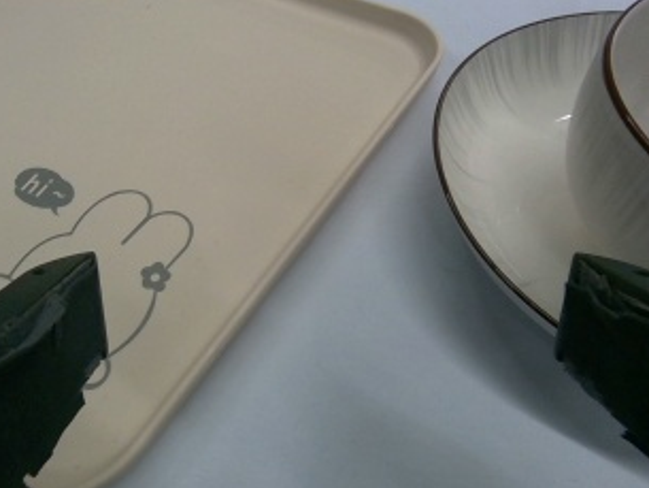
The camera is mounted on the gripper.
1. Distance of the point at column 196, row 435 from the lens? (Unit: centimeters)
14.1
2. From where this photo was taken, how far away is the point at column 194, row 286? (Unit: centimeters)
16.7
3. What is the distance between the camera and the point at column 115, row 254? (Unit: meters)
0.174
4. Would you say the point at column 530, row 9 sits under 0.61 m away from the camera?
Yes
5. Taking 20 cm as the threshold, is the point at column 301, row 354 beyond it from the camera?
No
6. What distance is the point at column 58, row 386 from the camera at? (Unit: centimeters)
7.0
